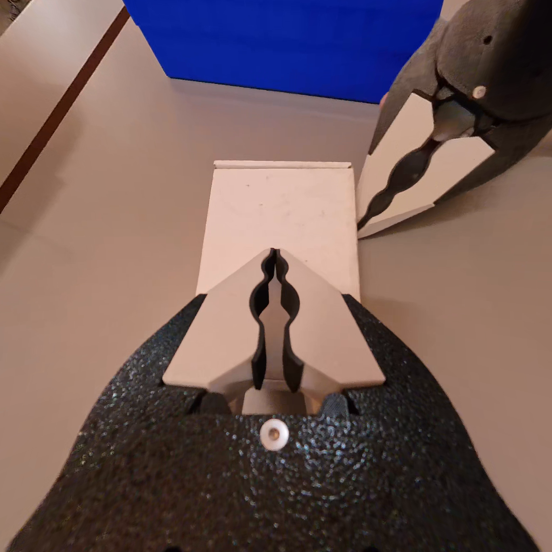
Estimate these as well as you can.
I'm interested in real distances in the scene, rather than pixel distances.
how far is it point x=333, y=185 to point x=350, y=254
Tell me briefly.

Around 5.4cm.

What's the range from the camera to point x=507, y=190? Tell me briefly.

Approximately 21.3cm.

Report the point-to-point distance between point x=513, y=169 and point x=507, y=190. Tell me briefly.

I get 2.6cm.

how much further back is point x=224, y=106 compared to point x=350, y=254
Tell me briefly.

11.1cm.

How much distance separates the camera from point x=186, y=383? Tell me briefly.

Its depth is about 6.4cm.

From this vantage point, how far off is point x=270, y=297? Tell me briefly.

19.7cm, roughly.

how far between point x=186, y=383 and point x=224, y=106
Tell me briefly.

I get 30.5cm.

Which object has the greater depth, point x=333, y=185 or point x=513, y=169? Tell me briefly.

It's point x=513, y=169.

